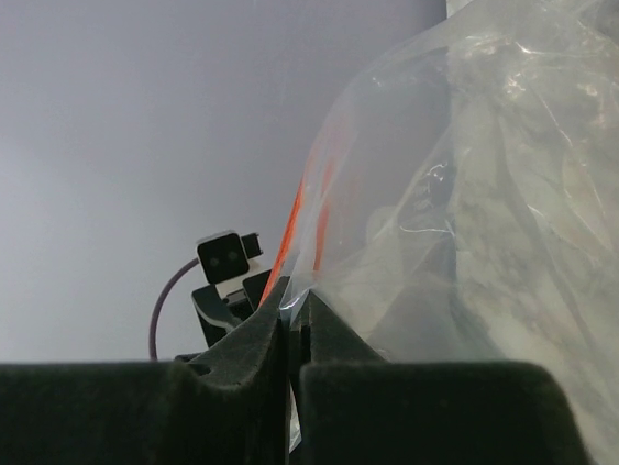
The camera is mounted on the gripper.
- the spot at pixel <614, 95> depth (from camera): 31.5 cm
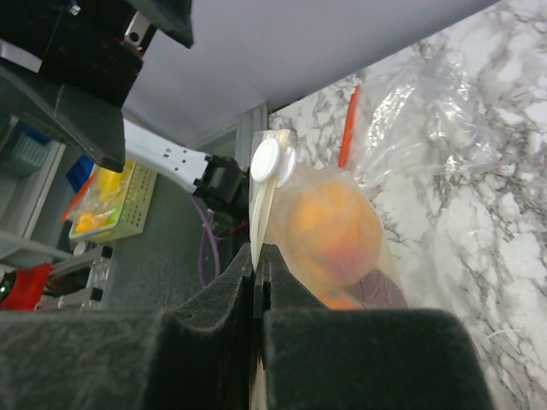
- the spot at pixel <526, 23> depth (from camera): 53.4 cm
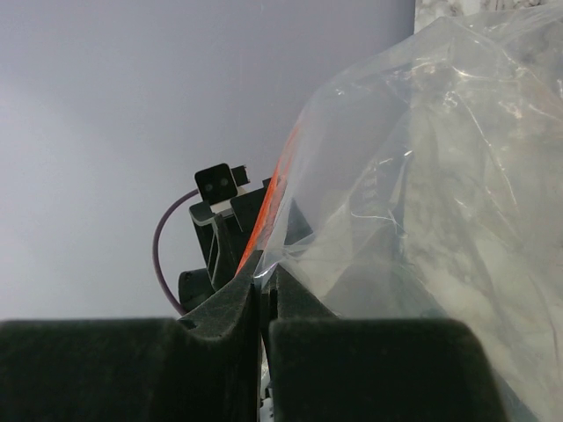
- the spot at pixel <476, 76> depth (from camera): 35.5 cm
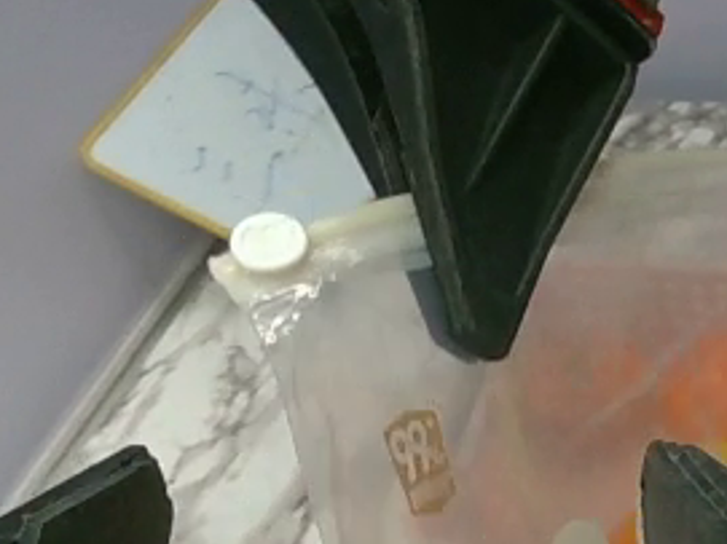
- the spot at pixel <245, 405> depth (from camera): 76.6 cm
